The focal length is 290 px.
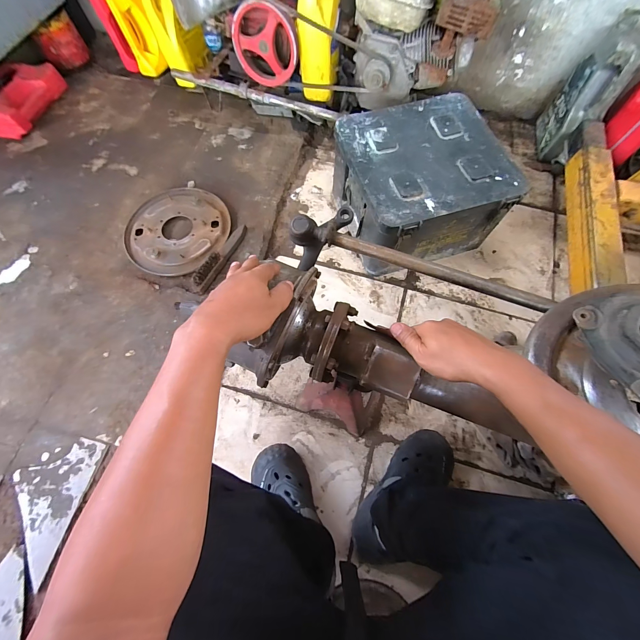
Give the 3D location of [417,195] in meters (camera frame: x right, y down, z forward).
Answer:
(0.221, -0.281, 0.648)

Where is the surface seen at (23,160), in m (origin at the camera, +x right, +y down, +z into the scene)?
(-0.915, -0.494, 0.888)

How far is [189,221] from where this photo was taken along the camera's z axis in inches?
32.85

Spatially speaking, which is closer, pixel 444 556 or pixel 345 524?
pixel 444 556

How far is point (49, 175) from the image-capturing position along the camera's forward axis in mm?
884

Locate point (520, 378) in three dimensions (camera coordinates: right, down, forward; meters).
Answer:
(0.187, 0.055, 0.269)

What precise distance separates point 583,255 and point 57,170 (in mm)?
1481

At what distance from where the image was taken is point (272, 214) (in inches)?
33.97

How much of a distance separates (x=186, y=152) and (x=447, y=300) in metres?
0.938

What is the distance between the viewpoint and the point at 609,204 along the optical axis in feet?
2.307

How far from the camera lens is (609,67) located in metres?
0.720

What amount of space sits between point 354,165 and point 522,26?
26.53 inches

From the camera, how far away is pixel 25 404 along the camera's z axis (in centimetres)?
65.3

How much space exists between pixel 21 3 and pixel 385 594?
1.688 meters

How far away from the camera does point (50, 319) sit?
0.731 meters

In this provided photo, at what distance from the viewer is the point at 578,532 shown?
25.7 centimetres

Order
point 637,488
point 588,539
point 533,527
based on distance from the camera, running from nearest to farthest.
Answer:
point 637,488
point 588,539
point 533,527

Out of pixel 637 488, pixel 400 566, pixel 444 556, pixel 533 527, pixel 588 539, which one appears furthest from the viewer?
pixel 400 566

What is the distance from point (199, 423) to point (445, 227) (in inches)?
26.53

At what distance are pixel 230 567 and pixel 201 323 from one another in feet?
0.800

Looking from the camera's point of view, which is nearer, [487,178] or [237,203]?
[487,178]

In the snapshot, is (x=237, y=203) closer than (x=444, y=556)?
No

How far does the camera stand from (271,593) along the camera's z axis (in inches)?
11.40
